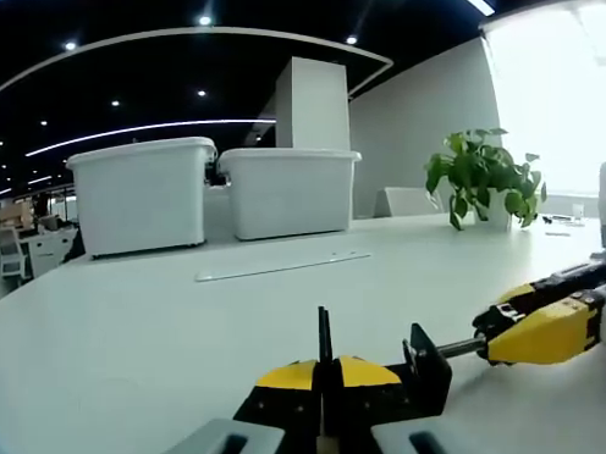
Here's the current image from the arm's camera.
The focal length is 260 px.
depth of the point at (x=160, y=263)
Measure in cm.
I'd say 47.7 cm.
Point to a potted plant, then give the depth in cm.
(x=483, y=176), 58.2 cm
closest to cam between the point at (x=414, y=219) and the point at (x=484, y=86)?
The nearer one is the point at (x=414, y=219).
